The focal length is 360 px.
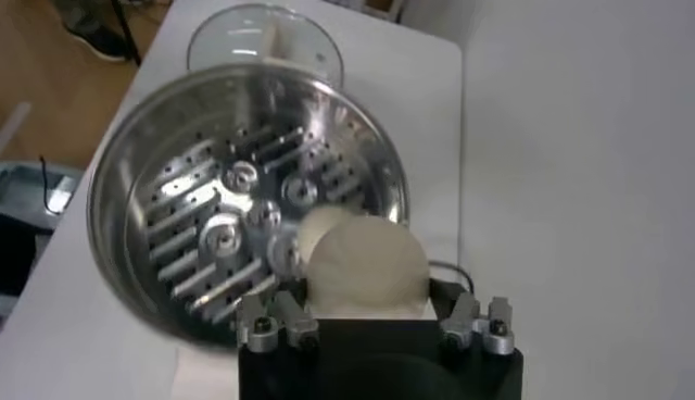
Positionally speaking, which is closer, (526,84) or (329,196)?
(329,196)

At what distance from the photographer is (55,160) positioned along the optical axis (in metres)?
1.277

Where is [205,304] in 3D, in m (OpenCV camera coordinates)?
(-0.148, 0.104, 0.359)

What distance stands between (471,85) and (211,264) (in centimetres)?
61.0

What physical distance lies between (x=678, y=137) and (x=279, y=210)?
0.374 meters

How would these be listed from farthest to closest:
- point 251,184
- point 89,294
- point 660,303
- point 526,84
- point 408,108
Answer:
point 408,108
point 526,84
point 89,294
point 251,184
point 660,303

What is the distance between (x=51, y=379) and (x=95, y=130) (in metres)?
1.214

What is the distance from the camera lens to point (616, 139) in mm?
342

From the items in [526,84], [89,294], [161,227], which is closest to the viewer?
[161,227]

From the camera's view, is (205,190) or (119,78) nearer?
(205,190)

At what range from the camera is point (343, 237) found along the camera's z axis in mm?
237

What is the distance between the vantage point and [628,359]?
28.3 cm

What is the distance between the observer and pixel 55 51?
1434 millimetres

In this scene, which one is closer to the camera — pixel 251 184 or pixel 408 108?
pixel 251 184

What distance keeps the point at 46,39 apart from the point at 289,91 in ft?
5.391

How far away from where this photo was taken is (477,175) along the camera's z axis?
2.025 ft

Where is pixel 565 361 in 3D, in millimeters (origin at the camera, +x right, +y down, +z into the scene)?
(208, 155, 343)

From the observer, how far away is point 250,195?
1.349 feet

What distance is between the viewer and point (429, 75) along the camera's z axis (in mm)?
744

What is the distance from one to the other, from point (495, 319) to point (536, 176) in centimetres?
35.5

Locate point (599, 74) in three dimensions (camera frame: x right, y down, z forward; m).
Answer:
(0.270, -0.138, 0.382)

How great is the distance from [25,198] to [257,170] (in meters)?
1.030

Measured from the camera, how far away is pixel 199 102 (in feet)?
1.334
